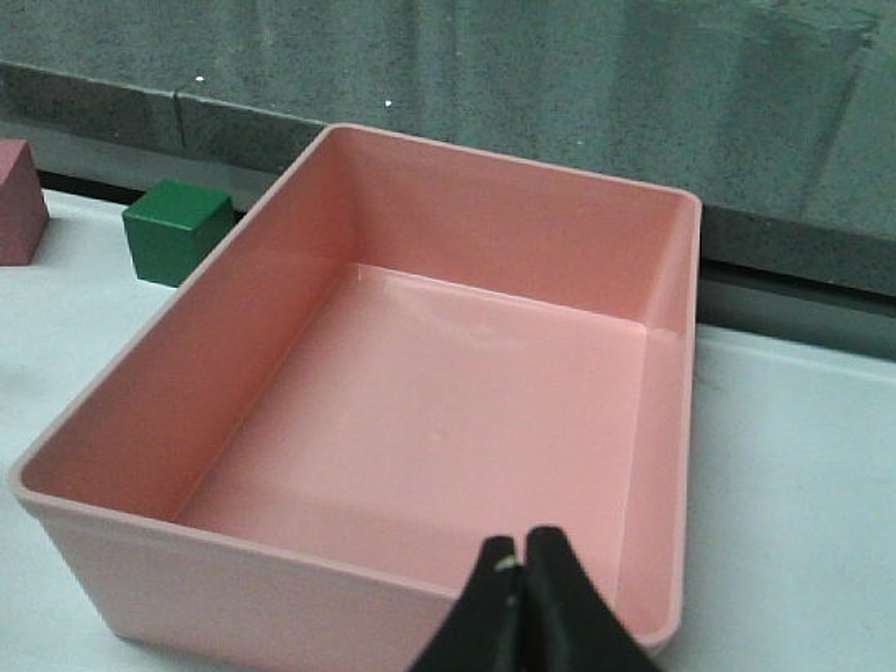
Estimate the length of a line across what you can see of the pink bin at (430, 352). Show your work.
True size ≈ 23.8 cm
Edges: (114, 360), (685, 475)
Apparent size = √((685 − 114)² + (475 − 360)²) = 582 px
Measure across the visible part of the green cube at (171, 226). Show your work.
True size ≈ 6.9 cm
Edges: (134, 264), (210, 188)
Apparent size = √((210 − 134)² + (264 − 188)²) = 107 px
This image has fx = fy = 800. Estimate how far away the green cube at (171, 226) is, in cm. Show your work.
Depth = focal length × true size / apparent size = 800 × 6.9 / 107 = 51.6 cm
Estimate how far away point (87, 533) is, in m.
0.289
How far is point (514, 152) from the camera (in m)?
0.531
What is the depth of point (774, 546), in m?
0.431
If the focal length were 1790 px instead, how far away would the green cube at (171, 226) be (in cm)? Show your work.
Depth = focal length × true size / apparent size = 1790 × 6.9 / 107 = 115.4 cm
